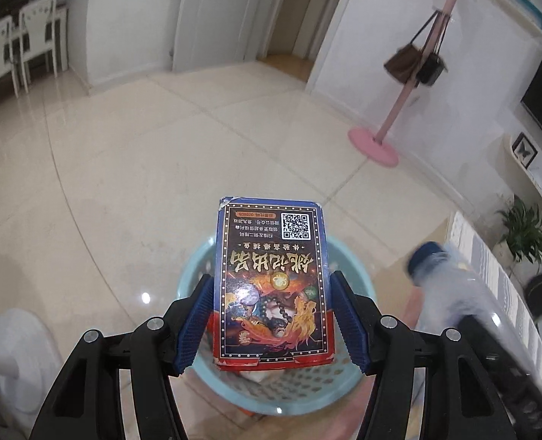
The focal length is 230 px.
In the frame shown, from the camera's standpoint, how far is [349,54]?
125.6 cm

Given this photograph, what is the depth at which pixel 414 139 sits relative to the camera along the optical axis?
4.270 ft

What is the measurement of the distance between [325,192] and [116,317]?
0.861 metres

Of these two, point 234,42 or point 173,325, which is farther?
point 234,42

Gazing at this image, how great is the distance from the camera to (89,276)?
1.637 ft

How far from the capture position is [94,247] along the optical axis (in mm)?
550

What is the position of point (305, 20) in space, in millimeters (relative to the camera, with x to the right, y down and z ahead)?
(443, -2593, 2178)

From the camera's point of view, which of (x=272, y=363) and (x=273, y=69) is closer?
(x=272, y=363)

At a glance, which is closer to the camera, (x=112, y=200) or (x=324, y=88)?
(x=112, y=200)

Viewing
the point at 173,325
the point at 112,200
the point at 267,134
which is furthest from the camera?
the point at 267,134

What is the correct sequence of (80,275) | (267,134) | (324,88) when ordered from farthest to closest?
(324,88)
(267,134)
(80,275)

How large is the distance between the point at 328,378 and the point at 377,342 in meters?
0.260

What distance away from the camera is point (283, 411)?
0.191 meters

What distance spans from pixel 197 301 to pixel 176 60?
182.7 centimetres

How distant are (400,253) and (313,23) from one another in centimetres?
296.2

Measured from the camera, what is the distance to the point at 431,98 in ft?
3.497

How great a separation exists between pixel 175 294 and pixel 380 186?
103.6cm

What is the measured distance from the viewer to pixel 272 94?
4.697 ft

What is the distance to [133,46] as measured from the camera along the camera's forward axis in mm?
1018

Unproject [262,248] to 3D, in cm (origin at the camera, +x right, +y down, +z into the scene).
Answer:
(-0.4, 1.4, 11.7)

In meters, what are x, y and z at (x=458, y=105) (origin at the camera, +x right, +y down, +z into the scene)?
(1.162, -0.715, 0.965)

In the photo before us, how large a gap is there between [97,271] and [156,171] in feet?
1.398

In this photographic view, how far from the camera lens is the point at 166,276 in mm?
575
